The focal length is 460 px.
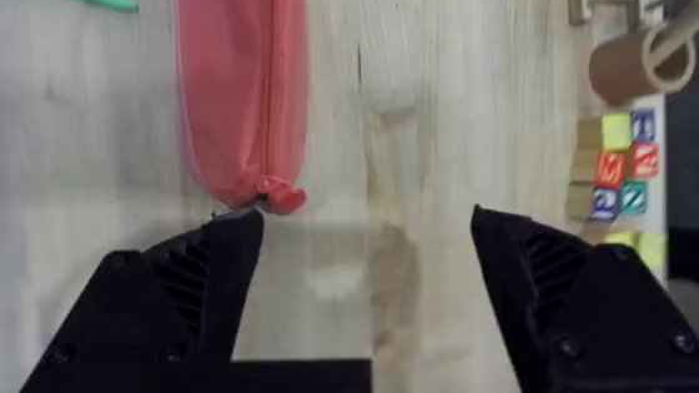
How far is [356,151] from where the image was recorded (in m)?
0.357

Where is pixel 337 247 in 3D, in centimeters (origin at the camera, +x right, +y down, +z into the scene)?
(-0.9, 4.0, 35.7)

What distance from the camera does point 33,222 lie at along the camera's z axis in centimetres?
30.1

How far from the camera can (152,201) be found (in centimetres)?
32.0

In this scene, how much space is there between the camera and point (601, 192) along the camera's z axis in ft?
1.274

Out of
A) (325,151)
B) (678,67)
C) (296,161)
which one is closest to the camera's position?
(296,161)

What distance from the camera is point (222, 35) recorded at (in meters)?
0.255

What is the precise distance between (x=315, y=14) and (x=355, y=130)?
9.2 cm

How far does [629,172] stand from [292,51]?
0.315m

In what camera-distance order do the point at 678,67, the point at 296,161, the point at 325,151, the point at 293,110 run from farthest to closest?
the point at 678,67
the point at 325,151
the point at 296,161
the point at 293,110

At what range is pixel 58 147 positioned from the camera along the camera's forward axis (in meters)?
0.303

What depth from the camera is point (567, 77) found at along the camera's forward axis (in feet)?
1.341

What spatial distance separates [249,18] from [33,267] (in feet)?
0.702

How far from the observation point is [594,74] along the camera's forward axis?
0.411 m

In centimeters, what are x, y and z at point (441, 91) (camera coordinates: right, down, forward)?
(7.6, -8.7, 37.5)

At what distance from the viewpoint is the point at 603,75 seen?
1.322ft

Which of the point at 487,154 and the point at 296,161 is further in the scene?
the point at 487,154

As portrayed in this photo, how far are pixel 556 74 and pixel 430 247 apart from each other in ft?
0.645

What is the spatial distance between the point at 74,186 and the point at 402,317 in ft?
0.844

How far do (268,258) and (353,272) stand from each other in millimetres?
67

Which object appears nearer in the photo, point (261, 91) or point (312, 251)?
point (261, 91)

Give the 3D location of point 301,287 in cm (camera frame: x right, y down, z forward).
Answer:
(-3.6, 6.9, 35.0)
